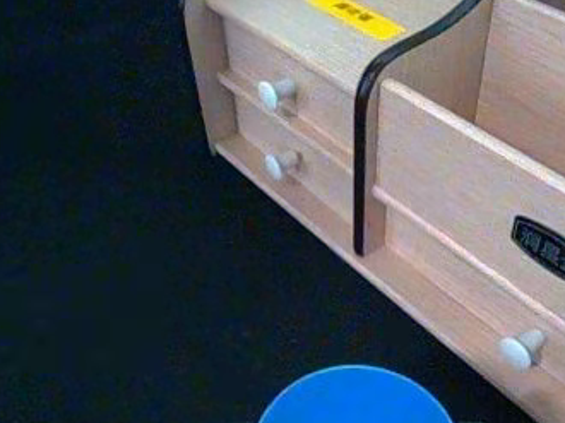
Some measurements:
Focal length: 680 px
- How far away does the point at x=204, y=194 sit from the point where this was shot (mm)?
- Somewhere near 333 mm.
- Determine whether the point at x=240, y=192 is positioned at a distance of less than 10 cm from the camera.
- no
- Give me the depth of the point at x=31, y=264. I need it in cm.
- 30.6 cm.
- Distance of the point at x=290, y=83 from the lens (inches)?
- 11.0 in from the camera.
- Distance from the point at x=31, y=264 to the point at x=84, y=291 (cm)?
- Around 3.2 cm, point to point.
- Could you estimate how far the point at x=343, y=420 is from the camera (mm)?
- I'd say 154 mm.
